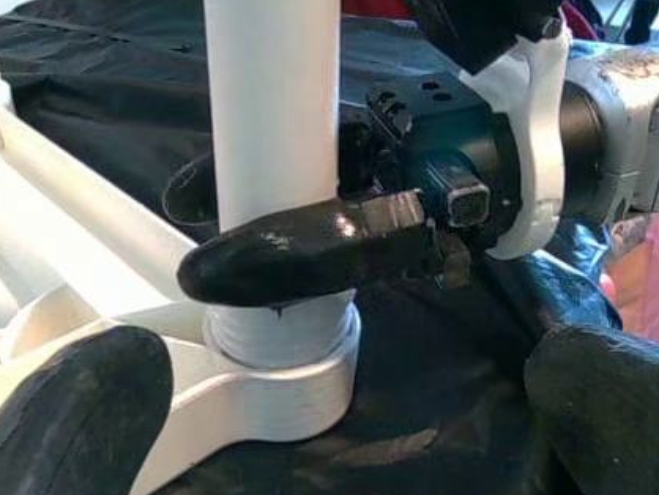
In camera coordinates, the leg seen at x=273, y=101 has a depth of 6.8 inches.
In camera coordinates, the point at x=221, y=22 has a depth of 6.5 inches.
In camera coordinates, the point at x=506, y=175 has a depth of 7.7 inches.
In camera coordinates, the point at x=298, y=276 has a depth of 7.0 inches.
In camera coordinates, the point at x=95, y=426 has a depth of 2.9 inches.
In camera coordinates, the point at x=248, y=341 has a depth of 8.0 inches.
